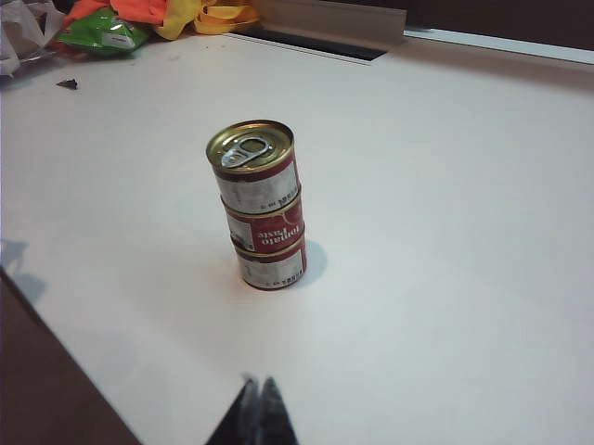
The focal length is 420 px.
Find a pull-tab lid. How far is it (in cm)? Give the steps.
Pixel: (252, 146)
Opposite edges: (207, 154), (292, 139)
Size in the image = √((292 - 207)² + (154 - 139)²) = 86 px
Real size ≈ 5.2 cm
Depth = focal length · real size / size in the image = 420 · 5.2 / 86 = 25.4 cm
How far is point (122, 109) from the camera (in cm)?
59.4
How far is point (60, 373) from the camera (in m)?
0.267
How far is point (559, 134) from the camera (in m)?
0.451
